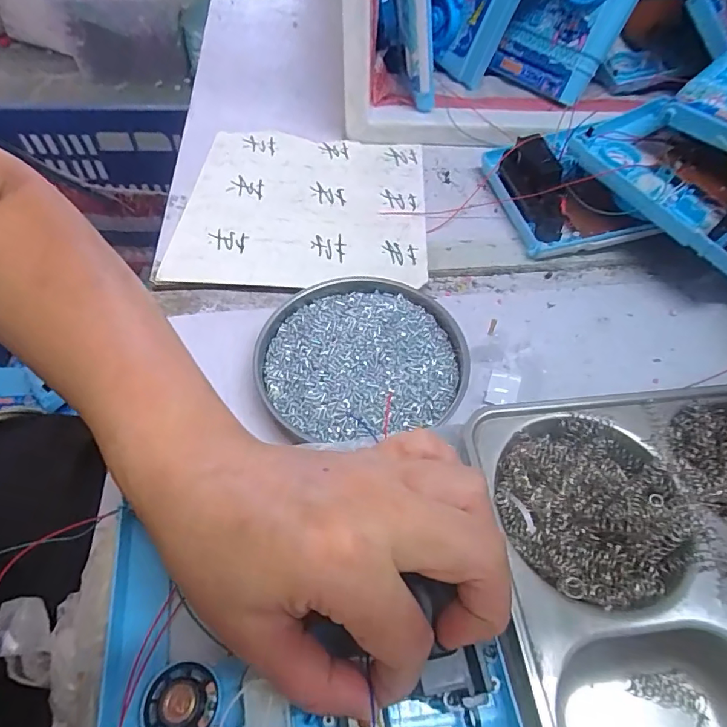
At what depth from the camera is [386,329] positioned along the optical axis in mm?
327

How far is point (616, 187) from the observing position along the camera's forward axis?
371 millimetres

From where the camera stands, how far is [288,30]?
670mm

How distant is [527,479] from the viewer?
25.0cm

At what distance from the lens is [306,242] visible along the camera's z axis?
40.2cm

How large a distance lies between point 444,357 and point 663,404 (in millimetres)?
131

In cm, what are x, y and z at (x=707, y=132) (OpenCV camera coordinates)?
(25.8, -17.3, 36.0)

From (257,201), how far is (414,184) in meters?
0.15

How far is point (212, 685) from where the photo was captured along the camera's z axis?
198 millimetres

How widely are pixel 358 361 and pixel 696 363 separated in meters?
0.24

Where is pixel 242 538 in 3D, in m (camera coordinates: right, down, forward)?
(-0.041, 0.059, 0.162)

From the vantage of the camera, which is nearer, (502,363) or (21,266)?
(21,266)

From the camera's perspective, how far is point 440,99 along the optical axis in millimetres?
508

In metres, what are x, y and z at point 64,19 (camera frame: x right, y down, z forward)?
(-1.172, -1.350, 1.879)

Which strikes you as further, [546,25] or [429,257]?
[546,25]

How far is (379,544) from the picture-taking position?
0.16 meters

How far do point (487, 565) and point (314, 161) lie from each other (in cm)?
42.1

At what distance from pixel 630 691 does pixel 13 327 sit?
0.34 metres

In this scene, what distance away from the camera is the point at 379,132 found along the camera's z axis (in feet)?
1.60

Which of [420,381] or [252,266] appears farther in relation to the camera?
[252,266]

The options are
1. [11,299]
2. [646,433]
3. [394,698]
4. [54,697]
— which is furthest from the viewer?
[646,433]

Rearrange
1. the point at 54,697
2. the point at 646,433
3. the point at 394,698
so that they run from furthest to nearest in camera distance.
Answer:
the point at 646,433 → the point at 54,697 → the point at 394,698

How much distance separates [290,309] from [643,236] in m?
0.29
